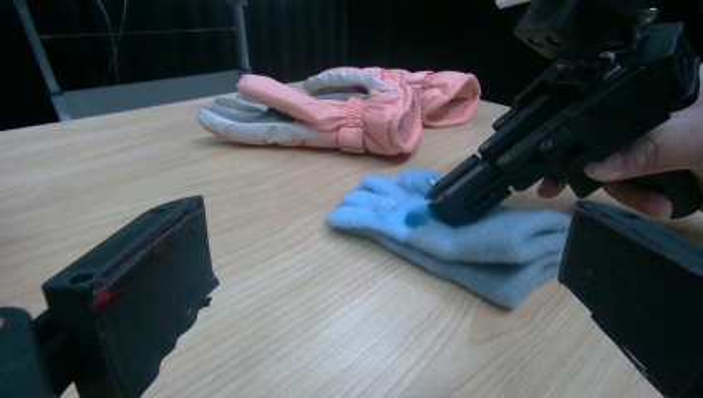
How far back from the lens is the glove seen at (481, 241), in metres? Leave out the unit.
0.182
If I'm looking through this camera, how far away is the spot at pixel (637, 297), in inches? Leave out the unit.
2.8
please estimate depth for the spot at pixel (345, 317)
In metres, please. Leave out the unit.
0.169
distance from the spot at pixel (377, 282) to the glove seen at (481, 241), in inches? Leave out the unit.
2.3
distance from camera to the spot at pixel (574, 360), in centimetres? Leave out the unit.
15.1
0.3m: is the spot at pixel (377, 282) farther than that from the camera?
no
